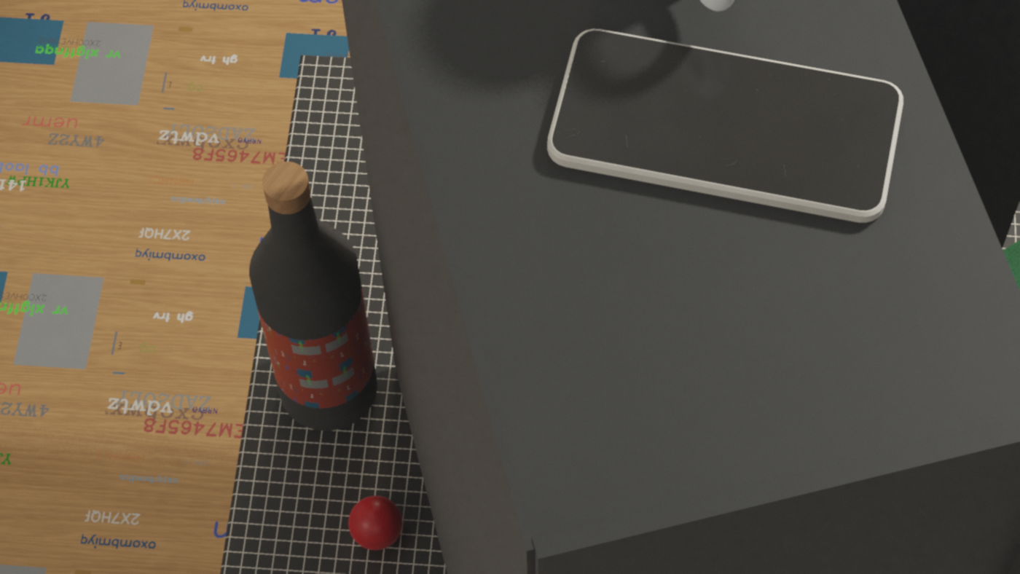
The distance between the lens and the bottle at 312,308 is 1.5 m.
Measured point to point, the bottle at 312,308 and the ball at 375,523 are 0.2 m apart.
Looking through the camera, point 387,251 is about 1.4 m away.
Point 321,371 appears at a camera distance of 1.5 m.
